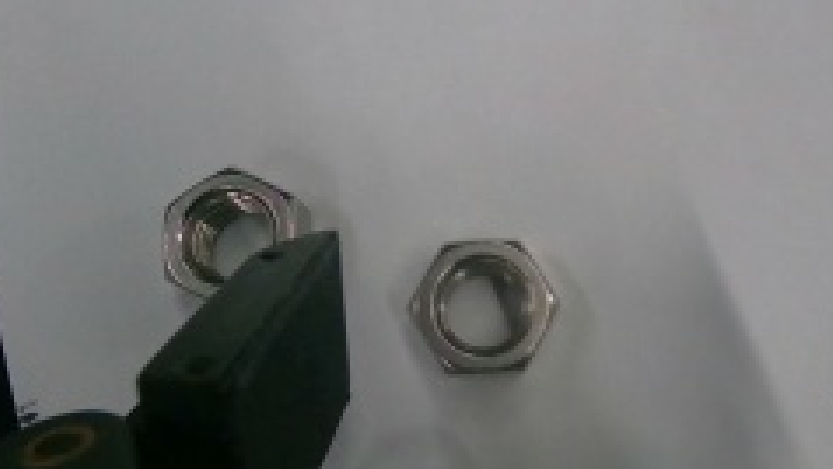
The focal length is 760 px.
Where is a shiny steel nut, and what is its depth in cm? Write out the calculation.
Position in the image: (232, 194)
Edges: (167, 263), (282, 189)
Size in pixels = √((282 - 167)² + (263 - 189)²) = 137 px
Real size ≈ 2.1 cm
Distance = focal length · real size / size in pixels = 760 · 2.1 / 137 = 11.6 cm
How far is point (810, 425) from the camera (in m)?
0.126
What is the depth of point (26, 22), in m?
0.137
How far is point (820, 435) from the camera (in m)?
0.126
